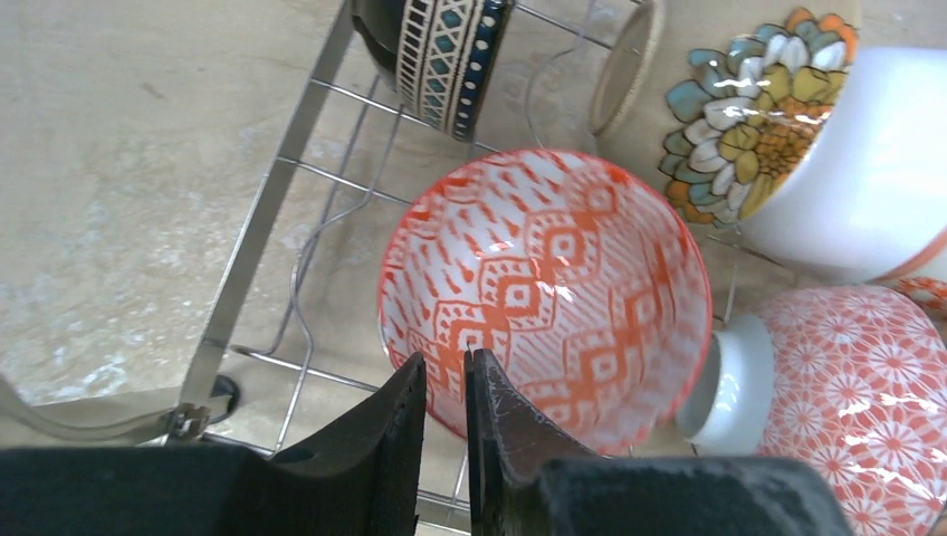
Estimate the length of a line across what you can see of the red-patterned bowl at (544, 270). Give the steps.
Real size ≈ 11.4 cm
Opposite edges: (380, 277), (710, 316)
Size in the image = sqrt((710 - 380)^2 + (316 - 277)^2) = 332 px
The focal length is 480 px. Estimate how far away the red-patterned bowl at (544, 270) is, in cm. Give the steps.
Distance from the camera = focal length * real size / size in the image = 480 * 11.4 / 332 = 16.5 cm
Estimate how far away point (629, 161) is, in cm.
19.5
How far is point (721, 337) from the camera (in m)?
0.198
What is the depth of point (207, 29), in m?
0.256
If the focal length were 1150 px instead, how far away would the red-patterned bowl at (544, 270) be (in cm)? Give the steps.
Distance from the camera = focal length * real size / size in the image = 1150 * 11.4 / 332 = 39.5 cm
